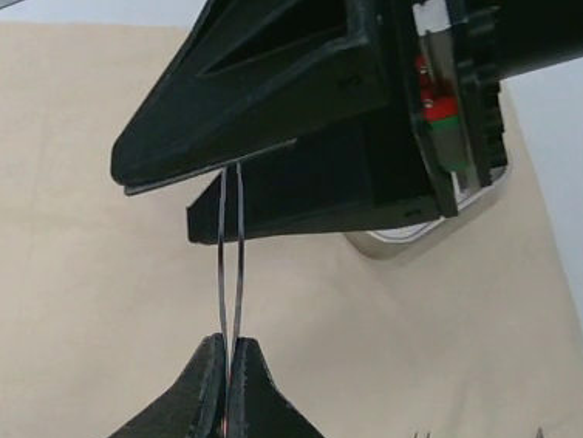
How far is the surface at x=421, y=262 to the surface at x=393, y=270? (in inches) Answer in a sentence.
Between the surface at x=421, y=262 and the surface at x=393, y=270, the distance is 1.0 inches.

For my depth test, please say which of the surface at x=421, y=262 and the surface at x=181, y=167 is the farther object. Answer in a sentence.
Of the surface at x=421, y=262 and the surface at x=181, y=167, the one with the larger depth is the surface at x=421, y=262.

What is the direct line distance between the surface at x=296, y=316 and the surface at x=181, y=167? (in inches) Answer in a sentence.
In the real scene, the surface at x=296, y=316 and the surface at x=181, y=167 are separated by 12.7 inches, point to point.

